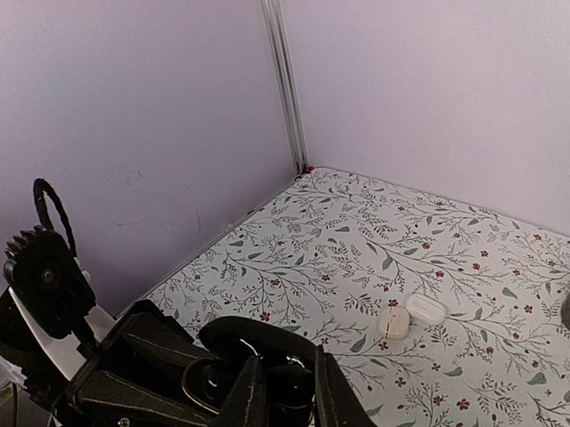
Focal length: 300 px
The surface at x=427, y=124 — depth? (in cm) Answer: about 58.3 centimeters
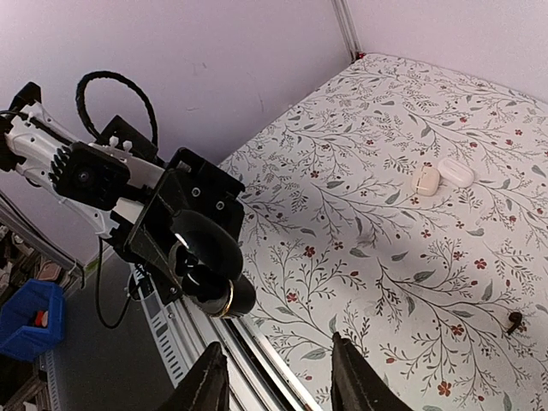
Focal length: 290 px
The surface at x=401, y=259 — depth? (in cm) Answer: about 37.7 centimeters
